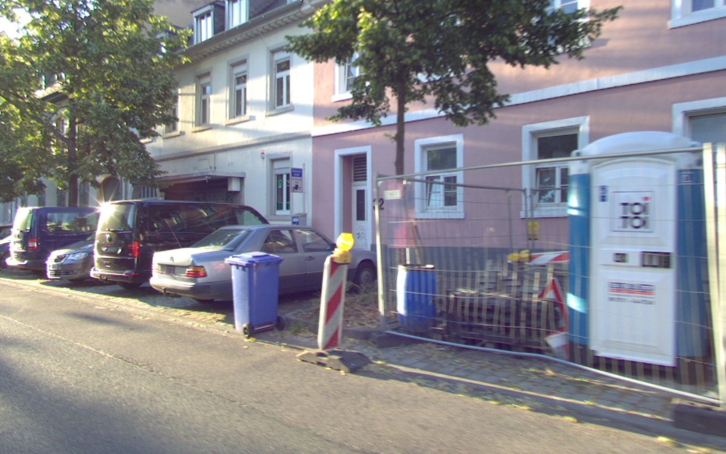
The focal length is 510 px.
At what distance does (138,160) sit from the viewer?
606 inches

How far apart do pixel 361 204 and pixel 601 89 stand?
866 cm

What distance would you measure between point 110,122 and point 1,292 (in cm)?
661

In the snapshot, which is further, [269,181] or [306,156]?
[269,181]

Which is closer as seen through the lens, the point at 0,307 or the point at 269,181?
the point at 0,307

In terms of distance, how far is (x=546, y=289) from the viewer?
644 cm

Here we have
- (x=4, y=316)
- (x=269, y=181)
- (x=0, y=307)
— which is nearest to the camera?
(x=4, y=316)

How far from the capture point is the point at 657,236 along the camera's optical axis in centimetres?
496

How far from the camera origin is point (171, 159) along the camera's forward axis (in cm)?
2158

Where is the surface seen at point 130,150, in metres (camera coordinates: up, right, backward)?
(2.31, -7.29, -15.72)

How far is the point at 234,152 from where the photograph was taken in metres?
18.9

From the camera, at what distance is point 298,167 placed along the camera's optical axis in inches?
656

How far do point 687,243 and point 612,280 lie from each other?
713mm

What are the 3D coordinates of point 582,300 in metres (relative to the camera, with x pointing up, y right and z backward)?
(-0.81, 2.50, -6.00)

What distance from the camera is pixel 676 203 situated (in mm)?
4889

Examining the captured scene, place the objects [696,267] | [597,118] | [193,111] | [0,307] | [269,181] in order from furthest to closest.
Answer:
1. [193,111]
2. [269,181]
3. [597,118]
4. [0,307]
5. [696,267]

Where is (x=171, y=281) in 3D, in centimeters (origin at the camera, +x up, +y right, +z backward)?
(-84, -306, -811)

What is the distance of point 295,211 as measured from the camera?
1689 cm

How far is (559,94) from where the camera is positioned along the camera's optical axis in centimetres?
1144

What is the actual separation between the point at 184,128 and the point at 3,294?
11315mm

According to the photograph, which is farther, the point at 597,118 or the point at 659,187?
the point at 597,118

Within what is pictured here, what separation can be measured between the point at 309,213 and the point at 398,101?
340 inches

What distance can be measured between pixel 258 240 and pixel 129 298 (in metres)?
3.41
